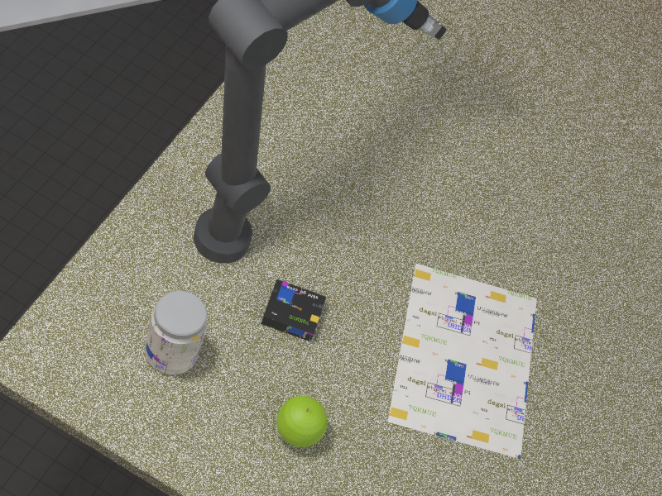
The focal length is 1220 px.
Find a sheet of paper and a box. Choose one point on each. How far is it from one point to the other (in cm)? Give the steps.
Sheet of paper: pixel (464, 361), depth ≈ 191.5 cm
Box: pixel (293, 310), depth ≈ 186.5 cm
Gap across the image ≈ 28.0 cm
Depth gap = 191.5 − 186.5 = 5.0 cm
Distance = √(gap across the image² + depth gap²) = √(28.0² + 5.0²) = 28.4 cm
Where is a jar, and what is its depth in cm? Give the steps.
Pixel: (175, 332)
Opposite edges: (149, 326), (203, 338)
Apparent size = √((203 − 149)² + (338 − 326)²) = 55 px
Real size ≈ 7.6 cm
Depth = focal length × real size / apparent size = 1220 × 7.6 / 55 = 168.6 cm
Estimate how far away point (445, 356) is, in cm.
191.2
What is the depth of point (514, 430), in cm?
186.7
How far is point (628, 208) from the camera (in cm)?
217.1
